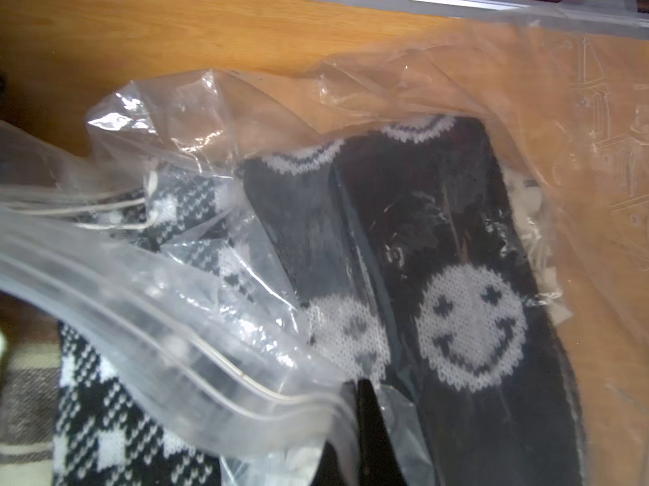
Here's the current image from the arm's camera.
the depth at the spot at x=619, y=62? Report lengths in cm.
It's 26.0 cm away.
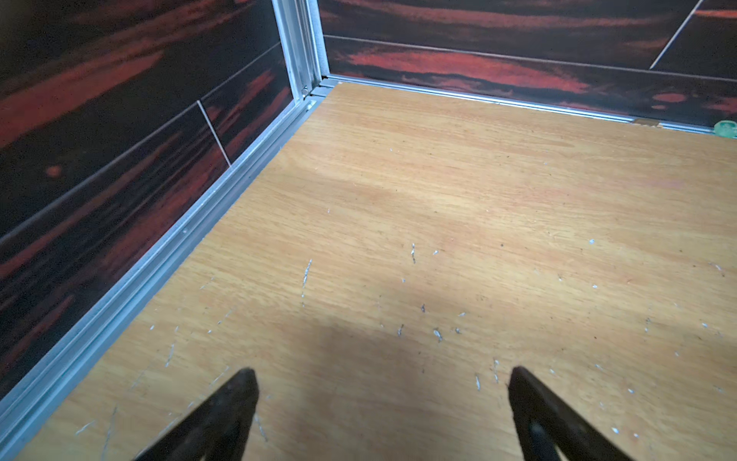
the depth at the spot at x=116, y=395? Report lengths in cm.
It's 15.1 cm away.
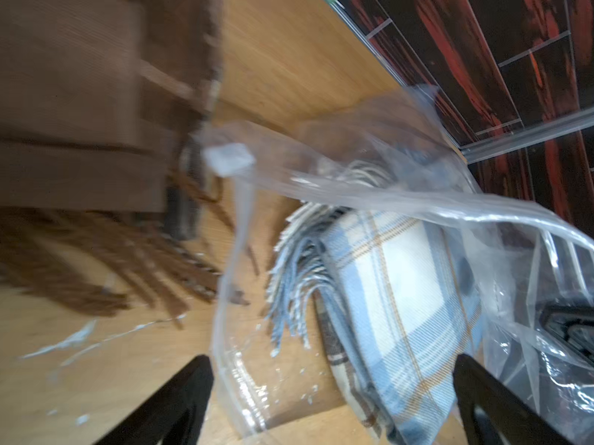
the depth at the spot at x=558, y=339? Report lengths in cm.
It's 17.0 cm away.
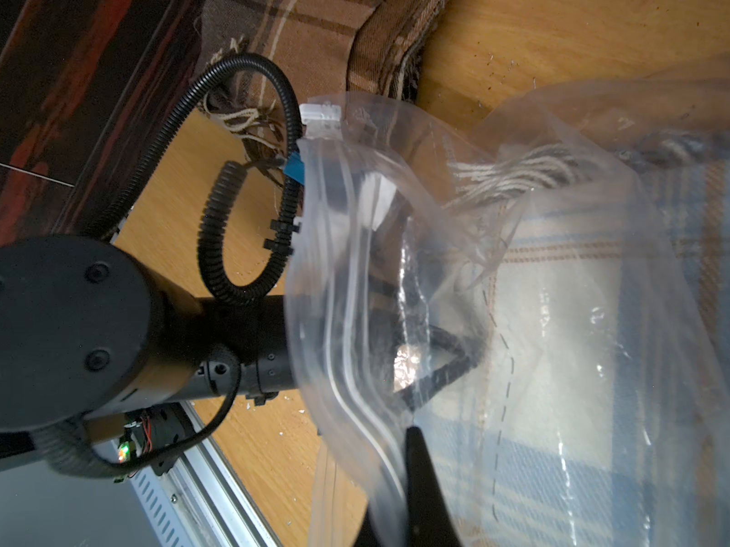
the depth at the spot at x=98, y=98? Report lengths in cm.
It's 48.9 cm away.
